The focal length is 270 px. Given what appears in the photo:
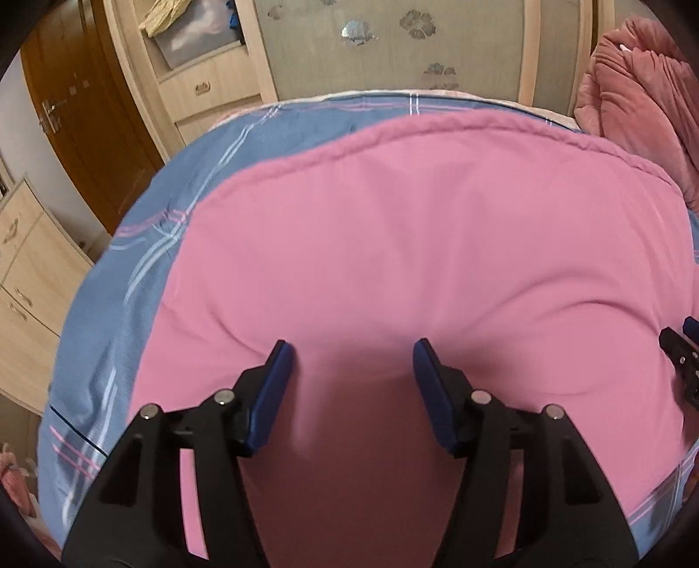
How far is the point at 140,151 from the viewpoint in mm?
1176

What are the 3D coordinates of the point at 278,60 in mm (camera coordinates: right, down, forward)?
(-196, -605, 541)

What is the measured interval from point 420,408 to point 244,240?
0.136 m

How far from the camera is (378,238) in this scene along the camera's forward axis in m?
0.138

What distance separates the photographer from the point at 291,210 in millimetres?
160

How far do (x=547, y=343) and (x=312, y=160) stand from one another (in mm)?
179

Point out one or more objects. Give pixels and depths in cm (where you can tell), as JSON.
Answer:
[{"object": "blue plaid bed sheet", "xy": [114, 306]}, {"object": "brown door", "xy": [74, 118]}, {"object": "large pink garment", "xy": [415, 245], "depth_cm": 13.2}, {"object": "light wooden dresser", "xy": [22, 271]}]

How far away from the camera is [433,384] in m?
0.088

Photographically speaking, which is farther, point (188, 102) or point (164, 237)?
point (188, 102)

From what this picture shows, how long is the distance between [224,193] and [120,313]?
0.204m

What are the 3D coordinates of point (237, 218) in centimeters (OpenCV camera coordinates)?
(-7.6, -4.2, 16.8)

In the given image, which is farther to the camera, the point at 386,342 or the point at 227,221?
the point at 227,221

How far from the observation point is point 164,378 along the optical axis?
4.73 inches

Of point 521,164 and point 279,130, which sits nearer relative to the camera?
point 521,164

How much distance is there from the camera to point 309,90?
62.1 cm

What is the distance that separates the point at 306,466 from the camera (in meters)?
0.091

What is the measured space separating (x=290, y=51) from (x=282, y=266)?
0.723m

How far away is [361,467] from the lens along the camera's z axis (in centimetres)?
8.9
